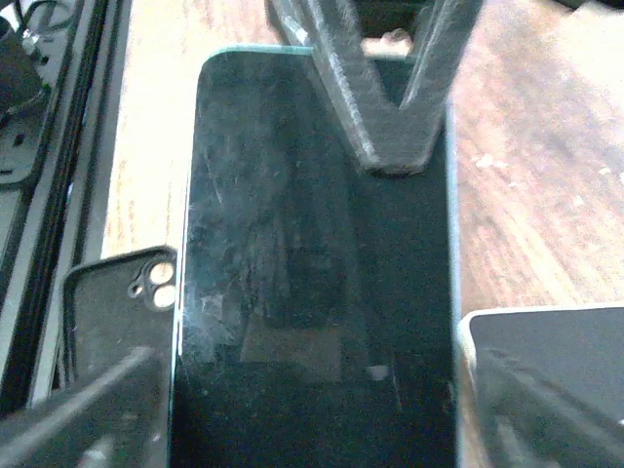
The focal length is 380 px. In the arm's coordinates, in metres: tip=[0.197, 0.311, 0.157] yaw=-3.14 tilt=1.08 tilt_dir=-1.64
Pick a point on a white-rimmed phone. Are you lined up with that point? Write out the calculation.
White-rimmed phone: at (572, 343)
Where the gripper would land if lowered vertically: (316, 371)
Error right in the picture ~ 0.187 m
Error up in the picture ~ 0.061 m
Picture right, in the arm's axes = (cos(yaw), sin(yaw)) = (cos(-3.14), sin(-3.14)) = (-1.000, -0.002)
Picture up, in the arm's axes = (-sin(yaw), cos(yaw)) = (0.002, -1.000)
Move = error right * picture right + error up * picture up = 0.187 * (-1.000, -0.002) + 0.061 * (0.002, -1.000) = (-0.187, -0.061) m
Goal = tip + move = (0.197, 0.311) + (-0.187, -0.061) = (0.010, 0.250) m
Length of the move = sqrt((-0.187)**2 + (-0.061)**2) = 0.197 m
Lined up (within 0.02 m)? 0.197 >= 0.02, so no
